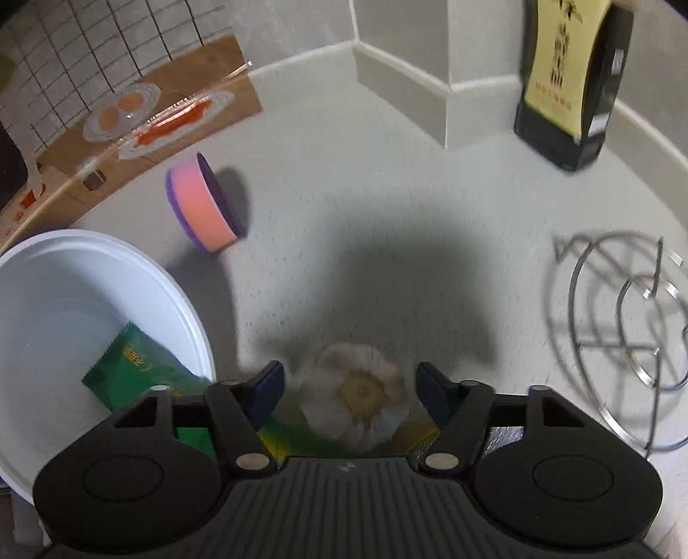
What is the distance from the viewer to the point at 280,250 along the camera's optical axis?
23.1 centimetres

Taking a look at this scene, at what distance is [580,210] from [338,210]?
0.663 ft

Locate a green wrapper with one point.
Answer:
(142, 373)

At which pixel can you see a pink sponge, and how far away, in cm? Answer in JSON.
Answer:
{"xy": [202, 202], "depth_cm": 19.6}

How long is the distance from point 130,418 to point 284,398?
0.388 ft

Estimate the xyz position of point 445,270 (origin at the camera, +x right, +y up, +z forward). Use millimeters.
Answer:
(63, 14, 202)

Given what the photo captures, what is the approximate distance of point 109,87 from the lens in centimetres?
23.6

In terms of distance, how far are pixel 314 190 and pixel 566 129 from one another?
8.95 inches

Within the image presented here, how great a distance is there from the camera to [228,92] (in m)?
0.312

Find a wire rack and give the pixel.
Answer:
(618, 336)

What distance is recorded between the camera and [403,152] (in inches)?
10.49

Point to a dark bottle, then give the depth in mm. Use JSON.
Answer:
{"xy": [568, 81], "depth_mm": 166}

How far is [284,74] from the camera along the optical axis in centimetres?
32.1

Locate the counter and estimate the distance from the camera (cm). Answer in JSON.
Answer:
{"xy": [366, 207], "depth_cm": 23.9}

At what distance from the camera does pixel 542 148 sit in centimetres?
23.8

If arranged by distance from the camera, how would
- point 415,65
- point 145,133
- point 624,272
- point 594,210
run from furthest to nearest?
point 145,133 → point 415,65 → point 594,210 → point 624,272

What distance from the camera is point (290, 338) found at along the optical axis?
0.640ft

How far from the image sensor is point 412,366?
175 millimetres

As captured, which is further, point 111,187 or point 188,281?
point 111,187

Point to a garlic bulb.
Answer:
[356,393]

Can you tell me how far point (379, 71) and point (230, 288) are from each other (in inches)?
11.13

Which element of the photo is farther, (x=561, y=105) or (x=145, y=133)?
(x=145, y=133)

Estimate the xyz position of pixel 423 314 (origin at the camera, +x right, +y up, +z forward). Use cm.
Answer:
(4.5, -1.3, 18.9)
